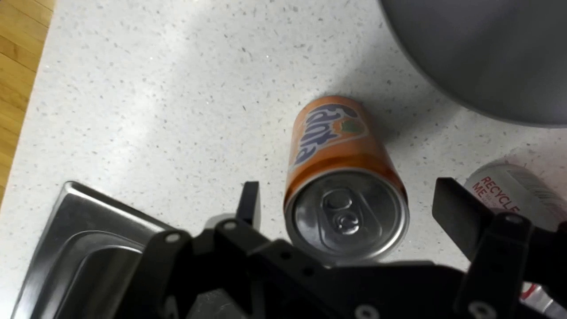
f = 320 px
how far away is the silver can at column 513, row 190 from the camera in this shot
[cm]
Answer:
20.6 centimetres
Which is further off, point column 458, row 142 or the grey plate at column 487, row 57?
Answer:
Point column 458, row 142
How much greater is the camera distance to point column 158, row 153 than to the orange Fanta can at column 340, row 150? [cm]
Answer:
10.8 centimetres
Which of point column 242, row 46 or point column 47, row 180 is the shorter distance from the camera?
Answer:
Point column 242, row 46
